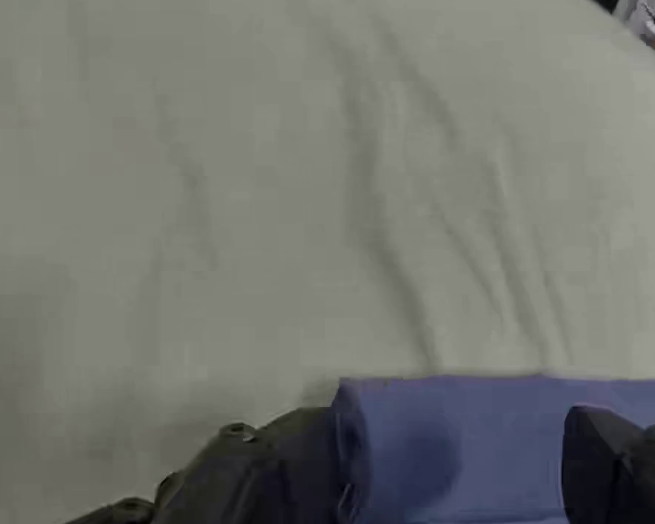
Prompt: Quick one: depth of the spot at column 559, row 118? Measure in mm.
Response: 318

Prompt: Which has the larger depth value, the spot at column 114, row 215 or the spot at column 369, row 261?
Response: spot at column 369, row 261

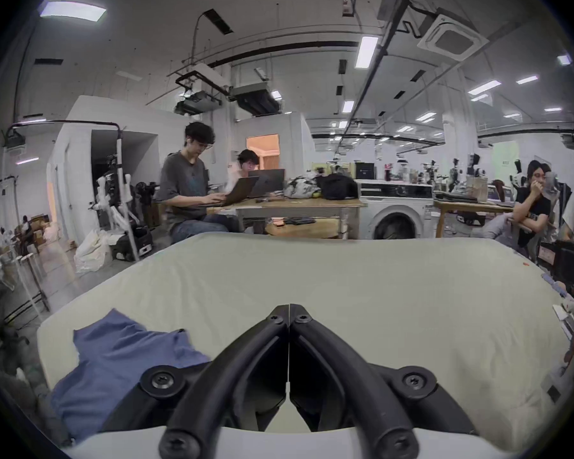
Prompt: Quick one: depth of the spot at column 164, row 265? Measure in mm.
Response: 632

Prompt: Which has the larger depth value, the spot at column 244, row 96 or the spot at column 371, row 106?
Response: spot at column 371, row 106

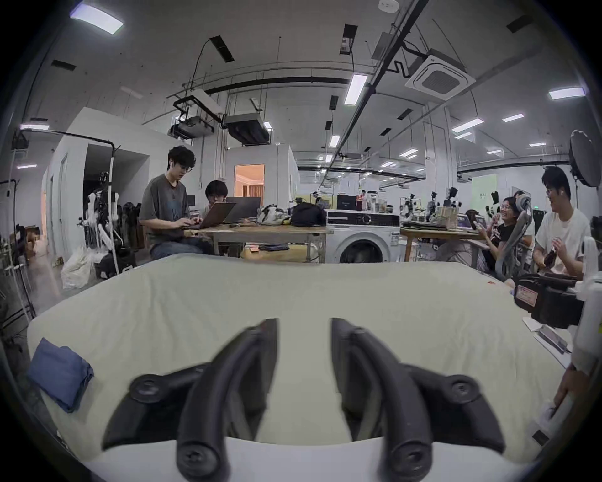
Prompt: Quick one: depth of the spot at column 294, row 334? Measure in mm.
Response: 393

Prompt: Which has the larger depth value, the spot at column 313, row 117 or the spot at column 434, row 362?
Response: spot at column 313, row 117

